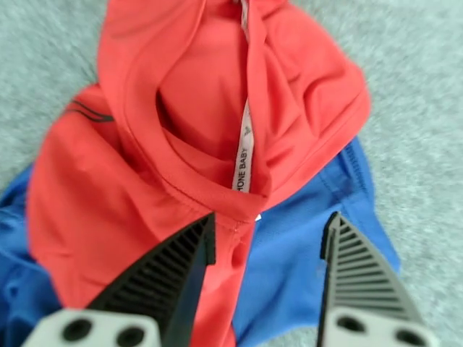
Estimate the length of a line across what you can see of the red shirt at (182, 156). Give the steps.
Actual span ≈ 13.1 cm
Edges: (69, 103), (279, 202)
Apparent span = √((279 - 69)² + (202 - 103)²) = 232 px
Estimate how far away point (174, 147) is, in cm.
16.3
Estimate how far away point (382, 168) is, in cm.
22.3
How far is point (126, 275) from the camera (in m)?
0.09
